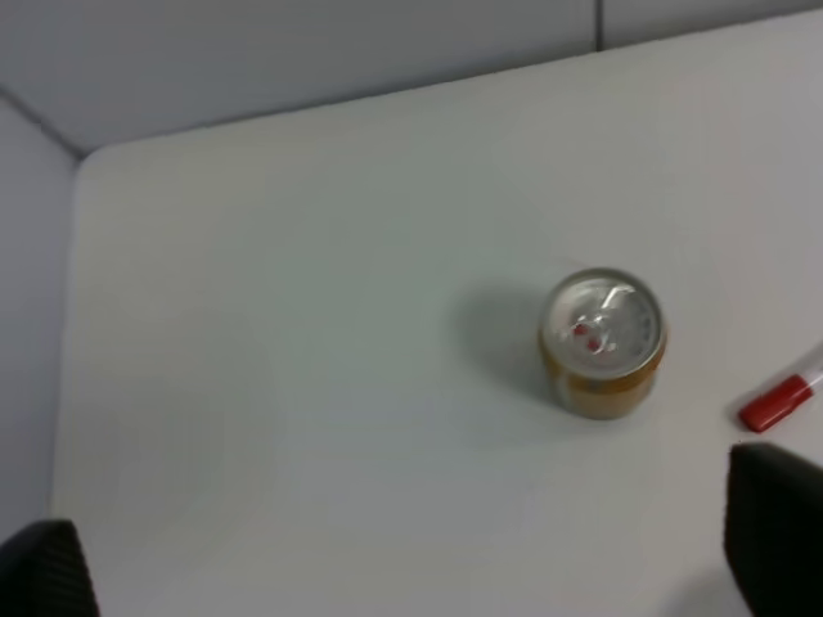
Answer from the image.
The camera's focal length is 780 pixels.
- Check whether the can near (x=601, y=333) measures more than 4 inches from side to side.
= no
